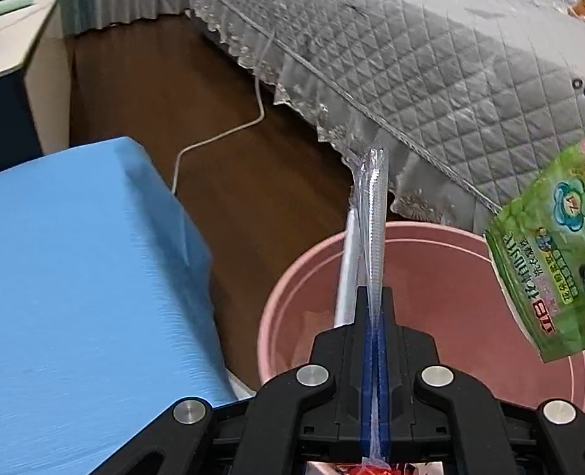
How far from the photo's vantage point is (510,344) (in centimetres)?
31.5

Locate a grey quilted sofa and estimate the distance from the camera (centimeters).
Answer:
(503,40), 39.2 centimeters

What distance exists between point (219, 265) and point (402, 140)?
1.225ft

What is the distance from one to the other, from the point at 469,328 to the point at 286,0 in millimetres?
778

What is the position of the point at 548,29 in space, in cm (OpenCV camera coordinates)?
(38.2, -32.1, 44.7)

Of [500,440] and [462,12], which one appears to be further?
[462,12]

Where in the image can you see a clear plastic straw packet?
(367, 225)

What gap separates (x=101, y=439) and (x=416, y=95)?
57.0cm

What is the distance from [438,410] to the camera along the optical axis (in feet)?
0.227

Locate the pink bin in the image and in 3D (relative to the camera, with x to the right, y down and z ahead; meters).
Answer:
(312, 282), at (0.015, 0.036, 0.313)

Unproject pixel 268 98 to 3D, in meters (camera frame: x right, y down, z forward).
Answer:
(-0.082, -0.406, 1.114)

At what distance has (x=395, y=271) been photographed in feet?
1.165

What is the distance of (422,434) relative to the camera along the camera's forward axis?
2.51 inches

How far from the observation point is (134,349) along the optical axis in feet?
0.696

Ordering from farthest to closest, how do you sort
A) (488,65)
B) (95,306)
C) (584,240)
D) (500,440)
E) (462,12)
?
(462,12), (488,65), (95,306), (584,240), (500,440)

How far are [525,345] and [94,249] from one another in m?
0.362

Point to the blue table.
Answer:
(25, 295)

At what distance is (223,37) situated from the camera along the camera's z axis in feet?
3.832

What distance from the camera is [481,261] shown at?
32.7 cm

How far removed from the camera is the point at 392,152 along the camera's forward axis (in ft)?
2.107

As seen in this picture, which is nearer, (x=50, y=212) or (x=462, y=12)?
(x=50, y=212)
